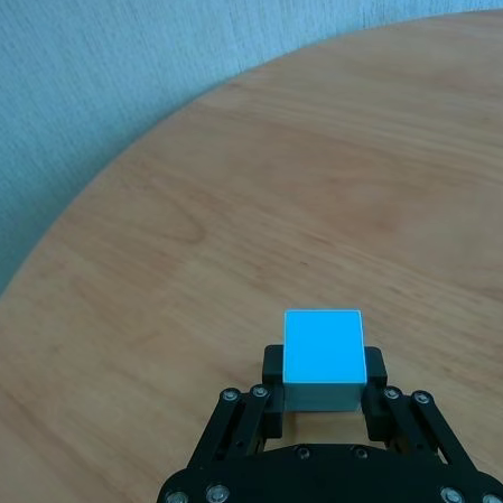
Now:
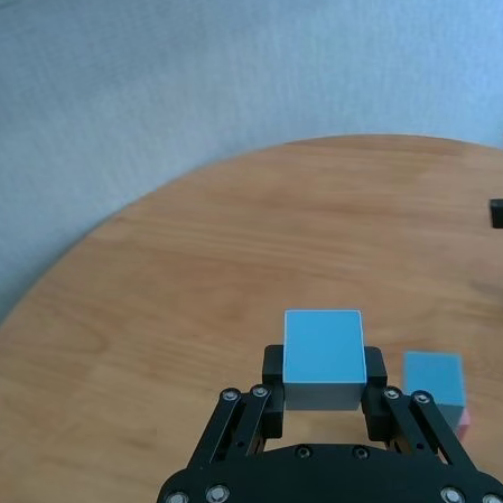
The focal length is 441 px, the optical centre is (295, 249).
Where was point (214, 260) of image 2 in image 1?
[357, 147]
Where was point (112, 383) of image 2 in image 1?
[206, 286]
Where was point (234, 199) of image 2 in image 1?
[388, 75]
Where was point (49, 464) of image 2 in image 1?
[115, 376]
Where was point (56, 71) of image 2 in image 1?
out of view
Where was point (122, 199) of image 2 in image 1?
[241, 61]
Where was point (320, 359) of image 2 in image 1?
moved
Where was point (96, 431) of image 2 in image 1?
[179, 347]
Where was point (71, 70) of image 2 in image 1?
out of view
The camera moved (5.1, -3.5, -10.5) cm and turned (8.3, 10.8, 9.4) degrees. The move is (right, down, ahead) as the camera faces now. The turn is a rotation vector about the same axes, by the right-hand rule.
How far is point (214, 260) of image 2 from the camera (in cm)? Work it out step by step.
In image 1: (357, 147)
Lens distortion: small
Without the rotation = (357, 147) rotated by (-8.3, -10.8, -9.4) degrees = (261, 211)
Disparity in y = 211 - 260 = -49 px
Pixels from centre = 211 - 249 = -38 px
Depth = (focal length * move down - pixels from centre * move ahead) / disparity = (441 * (-3.5) - (-38) * (-10.5)) / (-49) = (-1543.5 - 399) / (-49) = -1942.5 / (-49) = 39.6 cm
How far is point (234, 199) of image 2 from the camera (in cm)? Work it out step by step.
In image 1: (388, 75)
Lens distortion: small
Without the rotation = (388, 75) rotated by (-8.3, -10.8, -9.4) degrees = (279, 142)
Disparity in y = 142 - 199 = -57 px
Pixels from centre = 142 - 249 = -107 px
Depth = (focal length * move down - pixels from centre * move ahead) / disparity = (441 * (-3.5) - (-107) * (-10.5)) / (-57) = (-1543.5 - 1123.5) / (-57) = -2667 / (-57) = 46.8 cm
